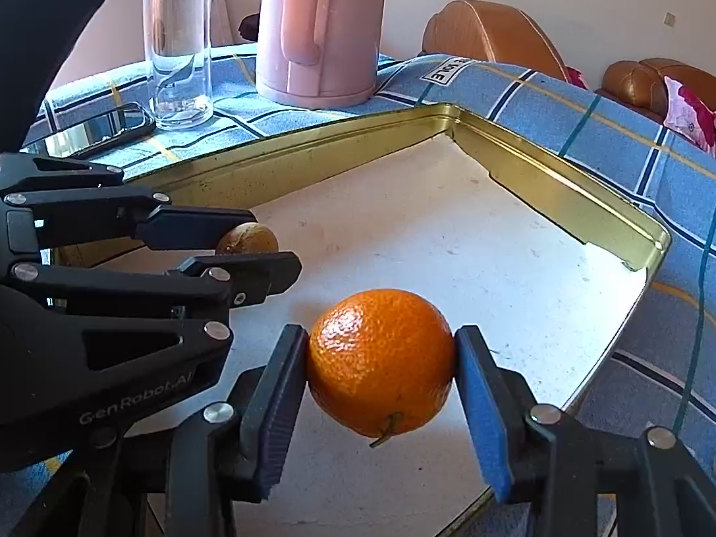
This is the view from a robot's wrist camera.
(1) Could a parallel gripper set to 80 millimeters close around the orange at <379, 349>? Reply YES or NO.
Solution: YES
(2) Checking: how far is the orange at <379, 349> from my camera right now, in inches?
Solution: That's 3.8 inches.
